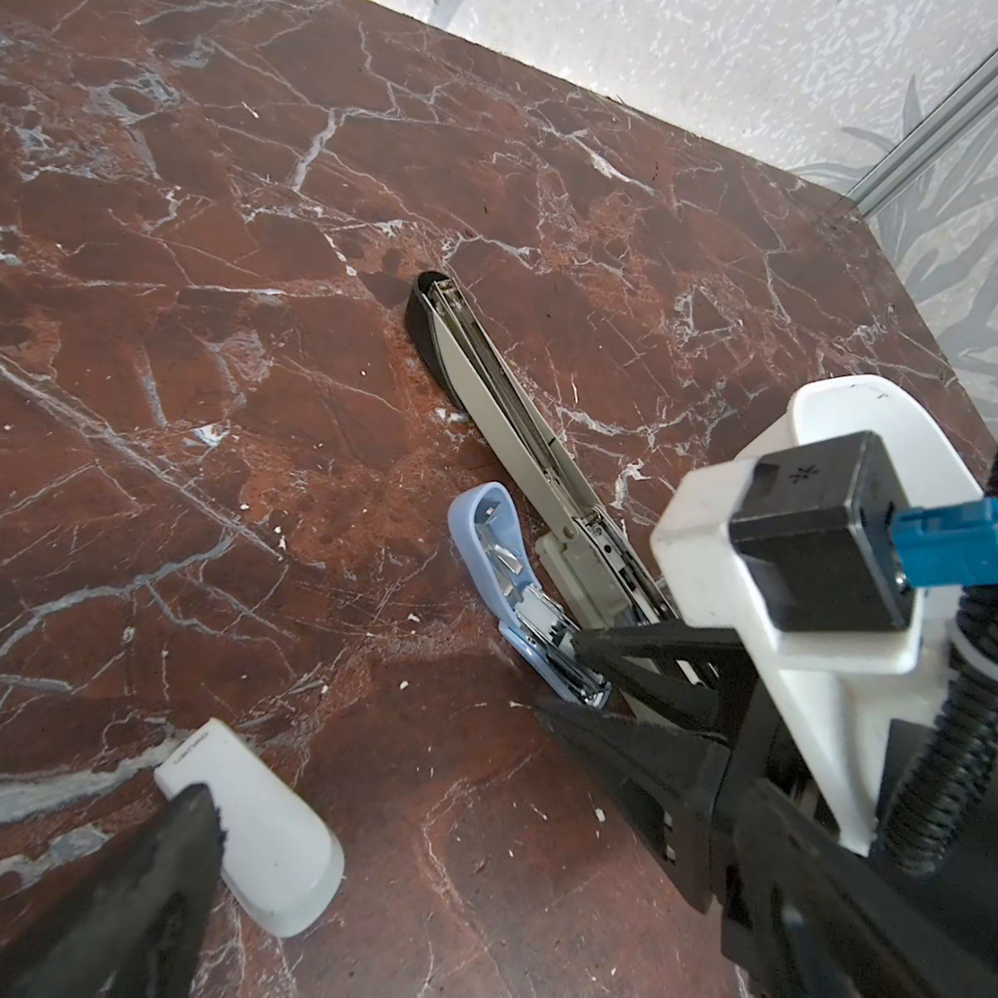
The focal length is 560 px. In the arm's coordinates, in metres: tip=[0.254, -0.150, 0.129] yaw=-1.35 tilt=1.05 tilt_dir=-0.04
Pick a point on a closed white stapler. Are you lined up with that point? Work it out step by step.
Closed white stapler: at (261, 831)
Going straight down, the gripper lands at: (322, 834)
Gap right in the image ≈ -0.024 m
Gap up in the image ≈ 0.000 m
Image right, in the arm's axes = (cos(yaw), sin(yaw)) = (cos(-1.35), sin(-1.35)) = (0.219, -0.976)
Image up, in the arm's axes = (-sin(yaw), cos(yaw)) = (0.976, 0.219)
Move = gap right × image right + gap up × image up = -0.024 × (0.219, -0.976) + 0.000 × (0.976, 0.219) = (-0.005, 0.023) m
Goal = tip + move = (0.254, -0.150) + (-0.005, 0.023) = (0.249, -0.127) m
Length of the move = √((-0.005)² + 0.023²) = 0.024 m
Lined up (within 0.02 m)? 0.024 ≥ 0.02, so no
